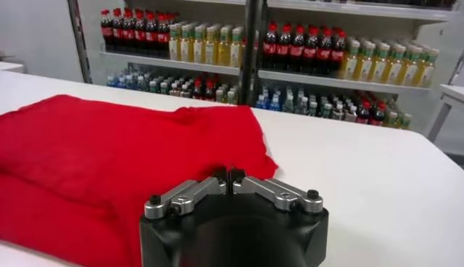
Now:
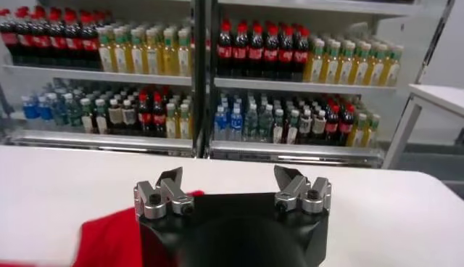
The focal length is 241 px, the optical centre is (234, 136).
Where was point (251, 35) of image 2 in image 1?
[294, 35]
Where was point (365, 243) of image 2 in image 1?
[348, 154]
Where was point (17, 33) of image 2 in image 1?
[113, 27]
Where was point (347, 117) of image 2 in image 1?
[378, 114]
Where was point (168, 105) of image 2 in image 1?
[217, 91]
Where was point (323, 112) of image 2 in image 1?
[355, 108]
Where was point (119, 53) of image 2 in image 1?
[184, 45]
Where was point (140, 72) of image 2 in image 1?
[198, 61]
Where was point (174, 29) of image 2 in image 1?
[229, 27]
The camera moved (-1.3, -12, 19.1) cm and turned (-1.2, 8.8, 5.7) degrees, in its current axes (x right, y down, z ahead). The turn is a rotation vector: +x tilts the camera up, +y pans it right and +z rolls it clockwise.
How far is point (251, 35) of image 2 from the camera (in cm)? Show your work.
In image 1: (294, 35)
Lens distortion: small
Without the rotation = (294, 35) rotated by (1.2, -8.8, -5.7) degrees = (246, 28)
Shift in y = 28 - 35 = -7 px, too small to triangulate
Estimated depth ≈ 110.2 cm
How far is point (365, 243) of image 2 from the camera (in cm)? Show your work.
In image 1: (348, 154)
Lens distortion: small
Without the rotation = (348, 154) rotated by (1.2, -8.8, -5.7) degrees = (306, 139)
Shift in y = 139 - 243 = -104 px
Pixels from centre = 139 - 136 = 3 px
Depth = (focal length · move down - pixels from centre · move ahead) / shift = (241 · (-12) - 3 · 19.1) / (-104) = (-2892 - 57.3) / (-104) = -2949.3 / (-104) = 28.4 cm
